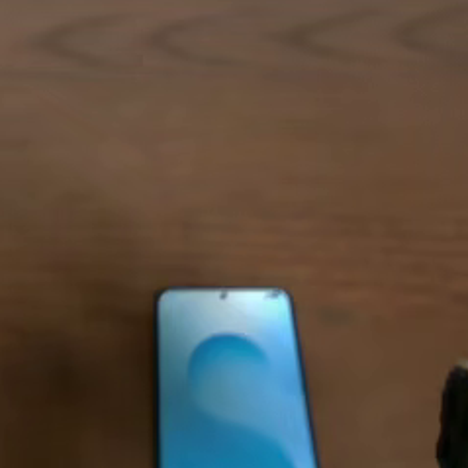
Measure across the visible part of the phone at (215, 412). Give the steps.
Physical size ≈ 7.3 cm
Edges: (160, 413), (308, 411)
Size in pixels = √((308 − 160)² + (413 − 411)²) = 148 px
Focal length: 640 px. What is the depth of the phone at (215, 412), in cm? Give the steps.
Distance from the camera = focal length × physical size ÷ size in pixels = 640 × 7.3 ÷ 148 = 31.6 cm
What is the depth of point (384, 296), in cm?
36.2
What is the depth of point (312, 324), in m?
0.35
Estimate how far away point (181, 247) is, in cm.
37.9
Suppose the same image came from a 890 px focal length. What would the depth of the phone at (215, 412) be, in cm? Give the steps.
Distance from the camera = focal length × physical size ÷ size in pixels = 890 × 7.3 ÷ 148 = 43.9 cm
